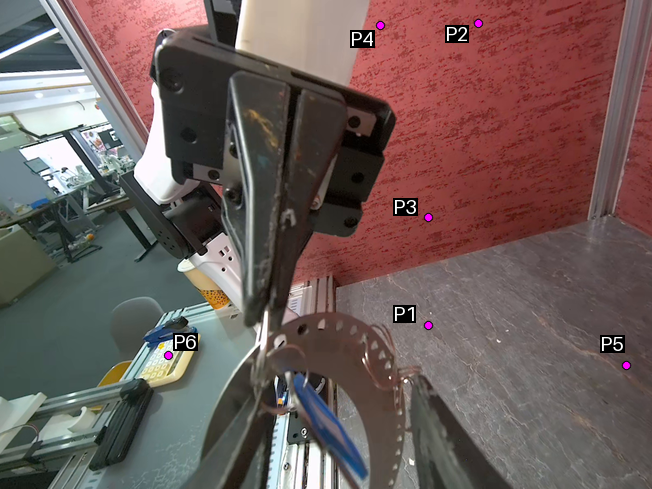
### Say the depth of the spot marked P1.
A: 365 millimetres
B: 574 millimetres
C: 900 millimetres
B

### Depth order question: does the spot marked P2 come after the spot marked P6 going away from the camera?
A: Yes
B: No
B

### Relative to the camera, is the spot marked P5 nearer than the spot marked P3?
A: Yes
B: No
A

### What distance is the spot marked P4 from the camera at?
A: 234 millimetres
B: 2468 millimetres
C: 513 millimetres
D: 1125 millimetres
C

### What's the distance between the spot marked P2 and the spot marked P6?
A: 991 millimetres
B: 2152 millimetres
A

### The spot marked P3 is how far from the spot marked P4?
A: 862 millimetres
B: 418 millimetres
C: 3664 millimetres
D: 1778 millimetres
B

